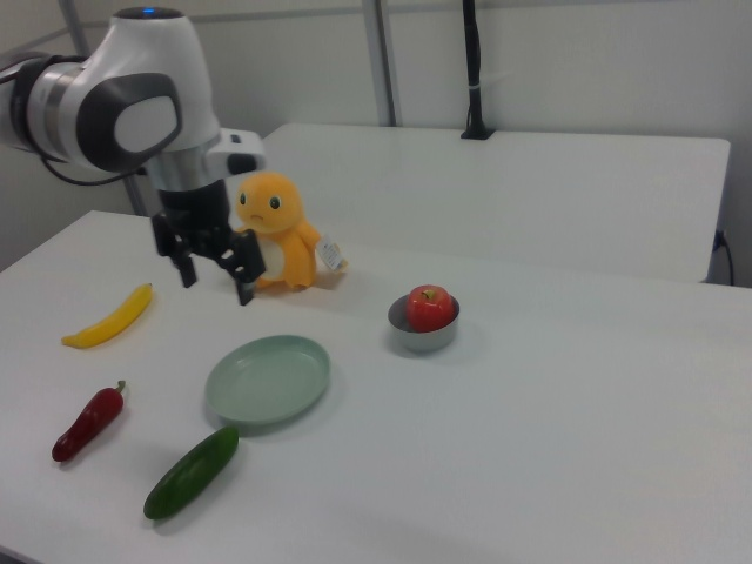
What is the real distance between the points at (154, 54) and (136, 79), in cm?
3.4
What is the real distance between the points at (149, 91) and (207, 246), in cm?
21.6
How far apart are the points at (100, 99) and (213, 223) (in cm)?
20.8
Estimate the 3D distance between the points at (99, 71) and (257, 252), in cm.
26.9
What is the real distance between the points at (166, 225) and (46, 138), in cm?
22.1
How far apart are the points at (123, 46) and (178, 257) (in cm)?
29.0
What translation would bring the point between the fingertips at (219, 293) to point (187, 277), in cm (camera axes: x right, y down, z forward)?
-4.2, -1.9, 0.7
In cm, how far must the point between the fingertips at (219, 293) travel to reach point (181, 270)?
5.4
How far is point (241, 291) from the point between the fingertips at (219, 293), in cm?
5.5
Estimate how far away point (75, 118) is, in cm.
63.6
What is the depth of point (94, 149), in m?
0.650
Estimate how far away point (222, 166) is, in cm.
77.5
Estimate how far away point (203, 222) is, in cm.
80.4
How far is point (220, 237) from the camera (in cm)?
82.5
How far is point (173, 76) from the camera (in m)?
0.699
